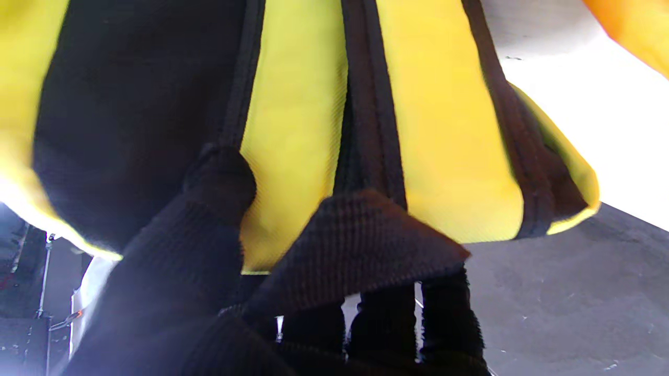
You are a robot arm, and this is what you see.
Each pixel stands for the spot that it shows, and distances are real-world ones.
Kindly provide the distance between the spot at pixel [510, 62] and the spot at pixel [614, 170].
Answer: 0.160 m
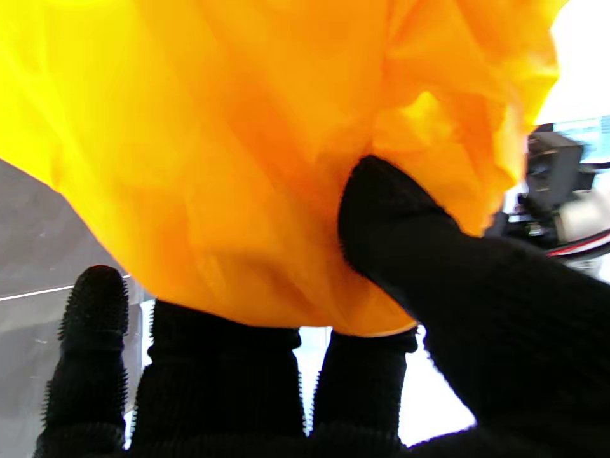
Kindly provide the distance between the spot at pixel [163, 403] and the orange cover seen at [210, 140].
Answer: 0.066 m
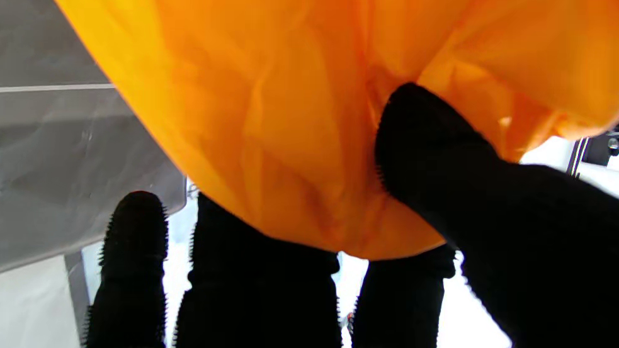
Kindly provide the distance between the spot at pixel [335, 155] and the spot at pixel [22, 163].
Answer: 0.477 m
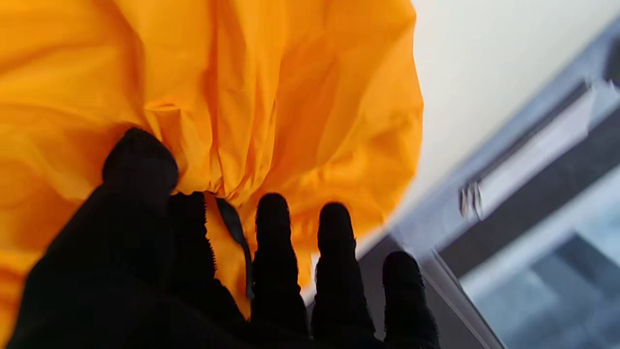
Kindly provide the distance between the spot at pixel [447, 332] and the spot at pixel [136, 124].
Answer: 0.479 m
